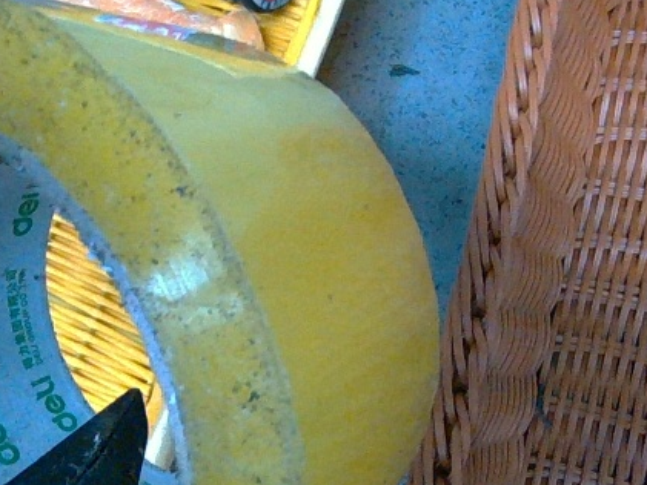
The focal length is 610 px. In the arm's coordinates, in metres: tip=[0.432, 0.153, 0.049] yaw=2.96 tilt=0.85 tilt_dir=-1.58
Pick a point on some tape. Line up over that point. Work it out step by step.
Tape: pixel (237, 211)
Where the gripper would land: (383, 405)
Error right in the picture ≈ -0.011 m
Error up in the picture ≈ 0.016 m
Picture right, in the arm's axes = (cos(yaw), sin(yaw)) = (cos(2.96), sin(2.96)) = (-0.984, 0.181)
Picture up, in the arm's axes = (-sin(yaw), cos(yaw)) = (-0.181, -0.984)
Move = error right × picture right + error up × picture up = -0.011 × (-0.984, 0.181) + 0.016 × (-0.181, -0.984) = (0.008, -0.018) m
New position = tip + move = (0.432, 0.153) + (0.008, -0.018) = (0.440, 0.135) m
Length of the move = √(0.008² + (-0.018)²) = 0.01970 m
Lined up to begin with (within 0.02 m)? 0.01970 < 0.02, so yes
